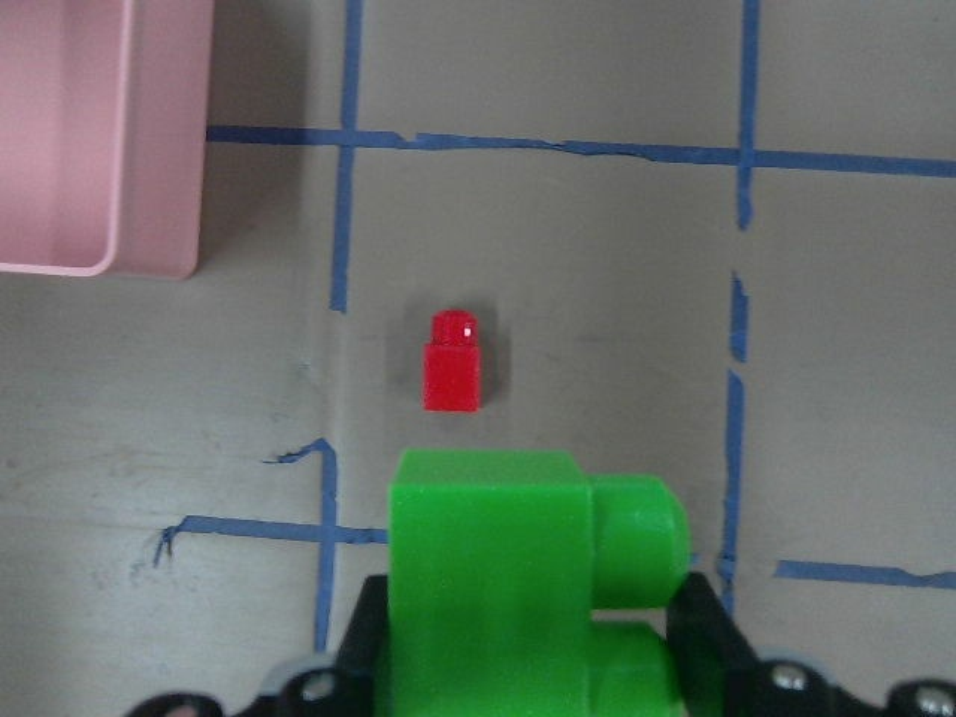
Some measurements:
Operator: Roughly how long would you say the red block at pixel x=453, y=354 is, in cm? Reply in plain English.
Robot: I make the red block at pixel x=453, y=354 about 5.9 centimetres.
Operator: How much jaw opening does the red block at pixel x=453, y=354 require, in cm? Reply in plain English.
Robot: I'd estimate 3.3 centimetres.
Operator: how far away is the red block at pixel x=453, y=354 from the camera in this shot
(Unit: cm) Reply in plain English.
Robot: I'd say 39.8 centimetres.
